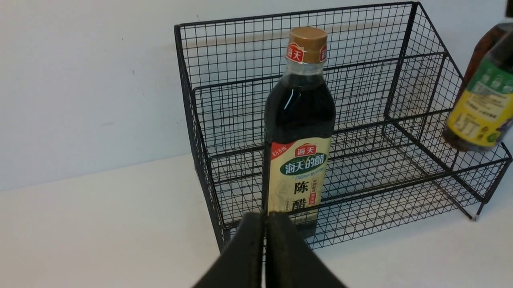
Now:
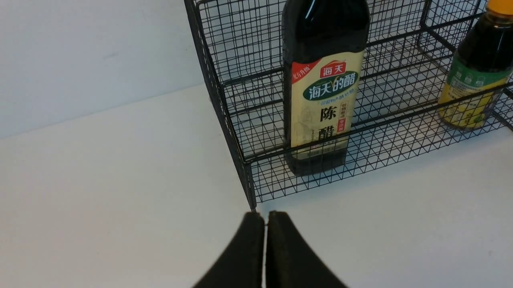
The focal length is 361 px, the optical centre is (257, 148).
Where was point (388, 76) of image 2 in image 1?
[355, 158]
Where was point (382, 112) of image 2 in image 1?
[350, 190]
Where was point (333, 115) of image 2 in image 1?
[305, 189]
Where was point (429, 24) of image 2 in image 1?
[391, 116]
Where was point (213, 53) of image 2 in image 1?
[203, 130]
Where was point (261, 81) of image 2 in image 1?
[243, 156]
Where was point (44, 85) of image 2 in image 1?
[42, 146]
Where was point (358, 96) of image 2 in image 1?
[329, 174]
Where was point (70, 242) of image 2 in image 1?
out of view
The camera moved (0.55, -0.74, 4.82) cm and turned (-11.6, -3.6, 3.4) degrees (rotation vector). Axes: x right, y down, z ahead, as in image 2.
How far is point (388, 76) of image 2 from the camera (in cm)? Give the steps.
Match in image 1: (355, 158)
Lens distortion: small
Corrected for the turn = (355, 158) rotated by (11.6, 3.6, -3.4) degrees = (380, 77)
Parallax in x = 380 − 388 = -8 px, too small to triangulate
Depth by eye ≈ 57.2 cm
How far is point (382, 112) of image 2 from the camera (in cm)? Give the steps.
Match in image 1: (350, 190)
Lens distortion: small
Corrected for the turn = (350, 190) rotated by (11.6, 3.6, -3.4) degrees = (375, 110)
Parallax in x = 375 − 382 = -7 px, too small to triangulate
Depth by eye ≈ 51.8 cm
